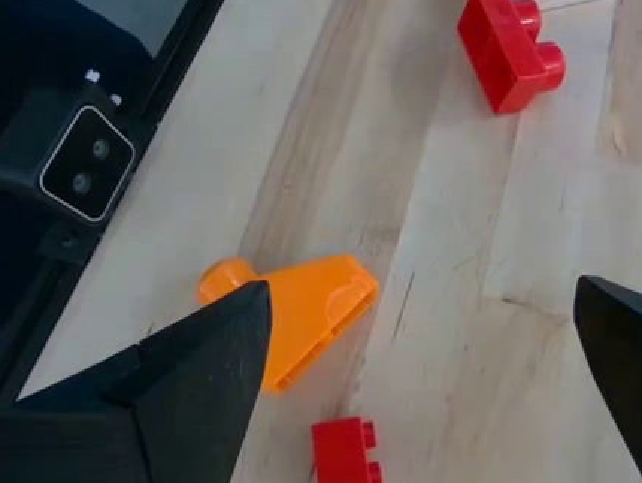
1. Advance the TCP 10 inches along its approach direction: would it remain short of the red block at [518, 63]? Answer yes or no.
no
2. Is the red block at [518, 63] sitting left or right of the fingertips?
right
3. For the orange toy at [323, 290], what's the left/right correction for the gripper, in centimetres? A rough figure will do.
left by 4 centimetres
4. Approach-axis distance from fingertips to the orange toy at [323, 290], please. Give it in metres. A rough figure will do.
0.08 metres
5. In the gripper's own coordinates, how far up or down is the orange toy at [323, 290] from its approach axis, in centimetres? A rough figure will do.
down by 4 centimetres
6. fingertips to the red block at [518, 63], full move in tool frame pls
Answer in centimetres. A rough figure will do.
right by 6 centimetres, then up by 5 centimetres, then forward by 16 centimetres
